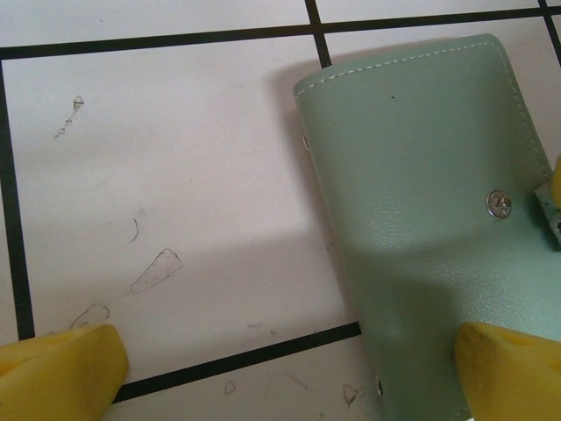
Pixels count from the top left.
What is the projected distance from the fingertips to the small metal stud along the approach direction?
2.2 cm

how much do we shift the wrist sideways to center the fingers on the small metal stud
Right 6.3 cm

With depth held fixed, what translation aligns the gripper with the card holder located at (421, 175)?
Right 3.8 cm, up 3.9 cm

What advance is still needed to bring the fingertips level with the card holder?
2.3 cm

Operator here: in the gripper camera, should I jog up or down to aim at the small metal stud?
Up

